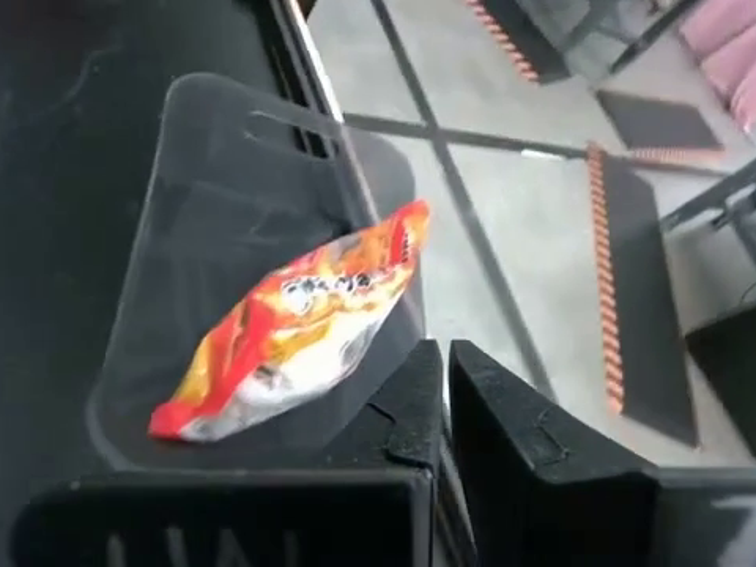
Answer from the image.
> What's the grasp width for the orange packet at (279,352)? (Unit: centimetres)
It measures about 6cm.
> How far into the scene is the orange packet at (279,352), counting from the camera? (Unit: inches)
It's 9in away.
